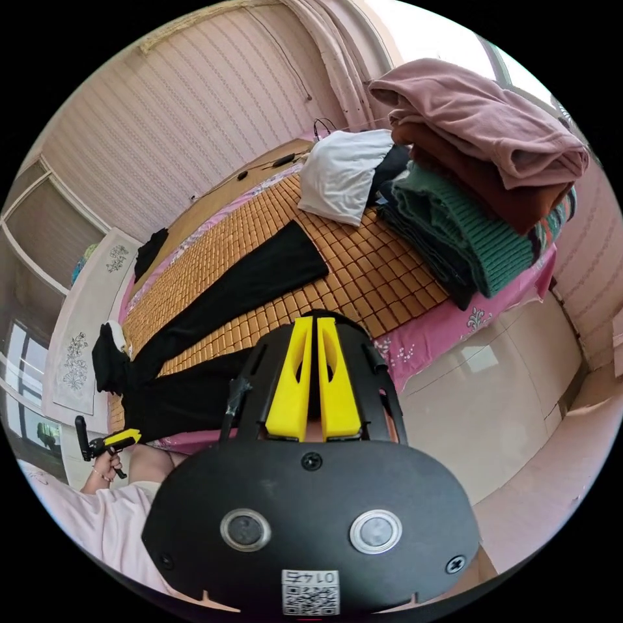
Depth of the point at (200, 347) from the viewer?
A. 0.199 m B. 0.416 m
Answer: B
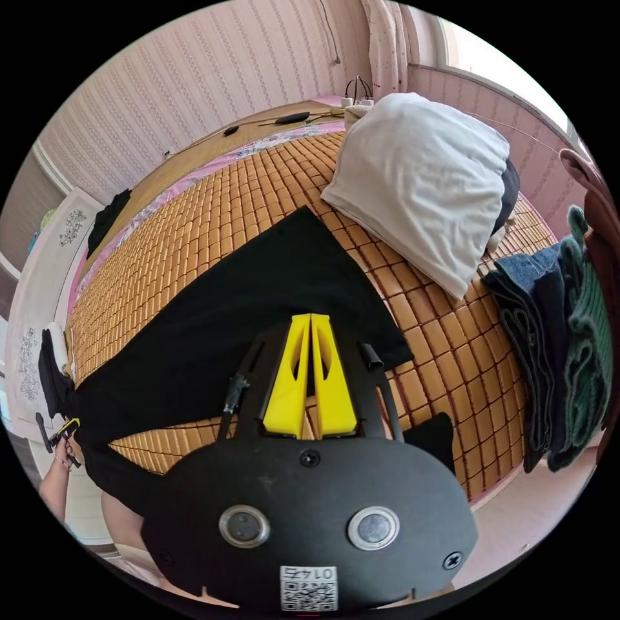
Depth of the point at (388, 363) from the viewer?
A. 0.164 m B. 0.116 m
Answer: A
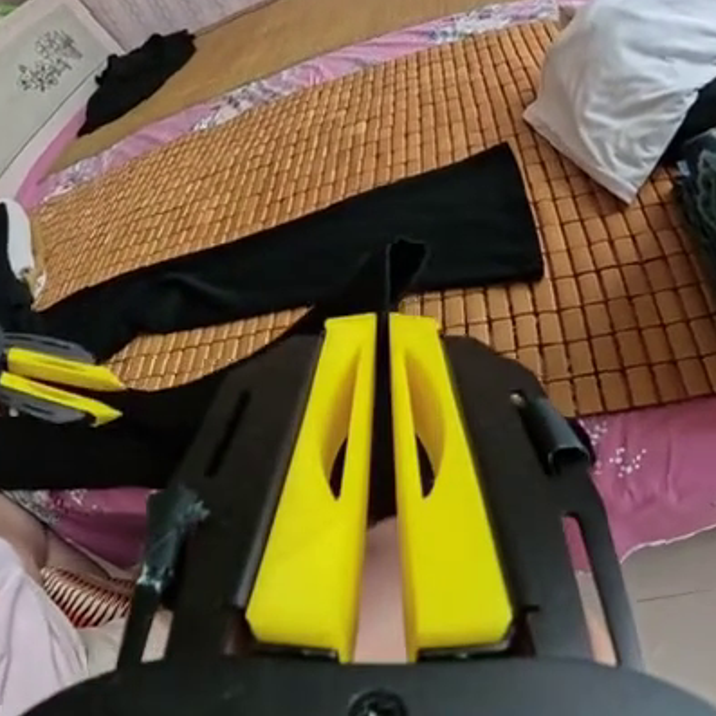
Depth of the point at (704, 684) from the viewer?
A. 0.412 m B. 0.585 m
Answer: B
